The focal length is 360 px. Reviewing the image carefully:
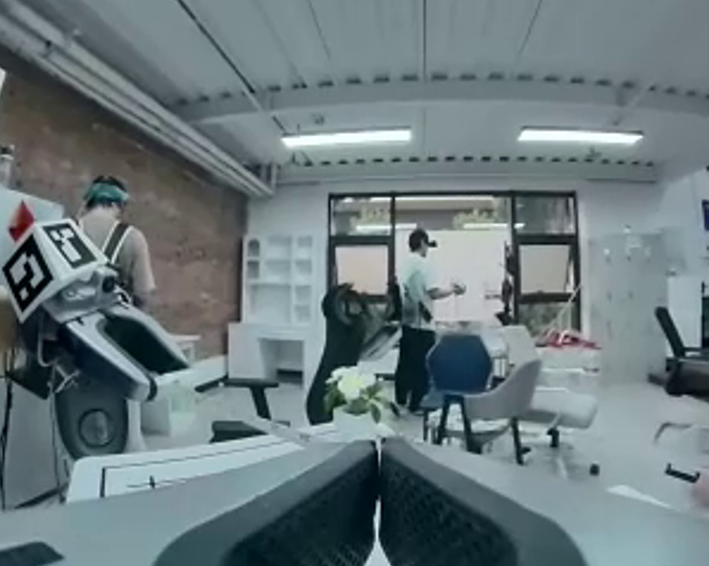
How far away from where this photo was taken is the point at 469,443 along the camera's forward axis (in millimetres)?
1511

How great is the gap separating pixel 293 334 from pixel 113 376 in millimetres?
4177

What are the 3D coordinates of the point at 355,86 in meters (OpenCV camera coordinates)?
(-0.004, -1.680, 2.835)

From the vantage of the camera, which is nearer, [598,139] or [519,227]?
[598,139]

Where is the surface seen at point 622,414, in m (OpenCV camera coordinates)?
(2.334, 1.195, 2.613)

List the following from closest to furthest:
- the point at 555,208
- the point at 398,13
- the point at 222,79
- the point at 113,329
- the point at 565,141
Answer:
the point at 113,329 → the point at 398,13 → the point at 222,79 → the point at 565,141 → the point at 555,208

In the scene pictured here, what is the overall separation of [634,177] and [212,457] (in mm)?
5365

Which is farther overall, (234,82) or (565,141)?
(565,141)

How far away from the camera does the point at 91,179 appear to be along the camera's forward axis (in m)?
2.40

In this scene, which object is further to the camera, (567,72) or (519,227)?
(519,227)

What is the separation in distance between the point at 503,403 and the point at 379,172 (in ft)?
11.85

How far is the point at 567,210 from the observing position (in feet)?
13.68

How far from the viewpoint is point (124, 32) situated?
2014 millimetres

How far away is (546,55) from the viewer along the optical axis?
225.6cm

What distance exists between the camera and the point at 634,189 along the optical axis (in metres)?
3.88

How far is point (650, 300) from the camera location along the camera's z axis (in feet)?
11.80

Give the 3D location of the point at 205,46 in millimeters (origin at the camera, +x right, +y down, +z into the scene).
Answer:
(-1139, -1759, 2302)

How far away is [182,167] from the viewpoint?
3518 millimetres

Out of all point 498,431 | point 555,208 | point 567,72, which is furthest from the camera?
point 555,208

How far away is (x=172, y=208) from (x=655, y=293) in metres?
5.60

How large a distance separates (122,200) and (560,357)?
4.28 metres

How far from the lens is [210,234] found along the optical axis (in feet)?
13.51

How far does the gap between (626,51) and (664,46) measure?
0.998 ft
